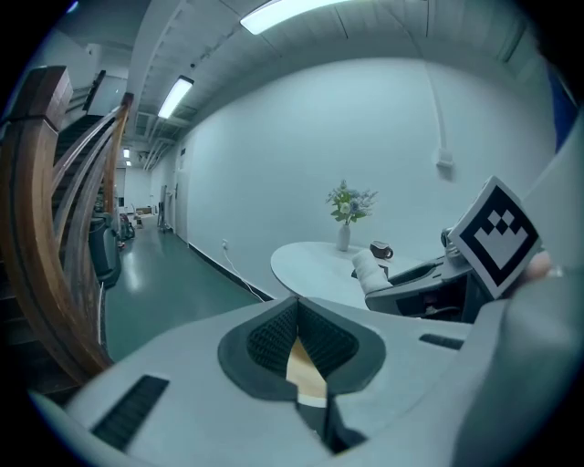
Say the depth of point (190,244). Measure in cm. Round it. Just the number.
198
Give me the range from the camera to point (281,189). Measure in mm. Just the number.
988
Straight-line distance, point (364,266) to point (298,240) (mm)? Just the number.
782
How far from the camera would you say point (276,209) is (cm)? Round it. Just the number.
103
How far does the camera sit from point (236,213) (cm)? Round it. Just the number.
127
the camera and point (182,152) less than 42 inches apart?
no
